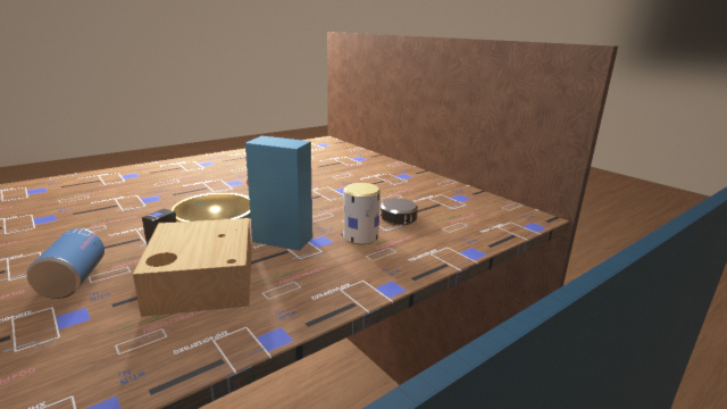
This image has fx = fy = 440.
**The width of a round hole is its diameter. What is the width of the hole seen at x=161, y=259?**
around 0.04 m

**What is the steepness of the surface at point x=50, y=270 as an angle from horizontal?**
around 90°

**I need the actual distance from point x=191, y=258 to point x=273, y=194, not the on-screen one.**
around 0.21 m

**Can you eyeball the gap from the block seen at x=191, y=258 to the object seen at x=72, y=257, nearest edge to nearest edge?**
around 0.09 m

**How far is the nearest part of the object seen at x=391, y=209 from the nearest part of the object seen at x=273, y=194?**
around 0.18 m

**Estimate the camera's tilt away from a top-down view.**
around 68°

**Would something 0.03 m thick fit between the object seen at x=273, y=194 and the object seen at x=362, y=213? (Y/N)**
Y

